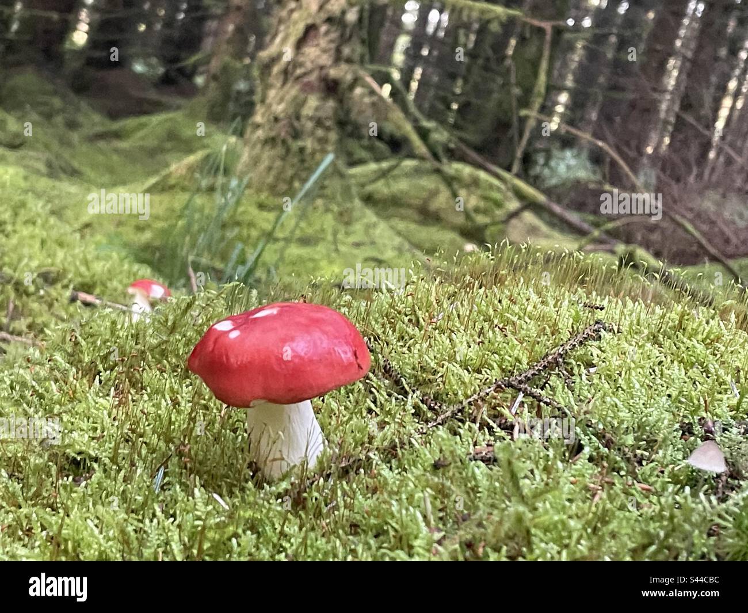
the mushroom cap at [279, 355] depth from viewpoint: 0.224 m
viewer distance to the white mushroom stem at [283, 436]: 0.256 m
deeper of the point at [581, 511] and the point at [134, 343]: the point at [134, 343]
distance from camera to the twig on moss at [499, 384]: 0.280 m
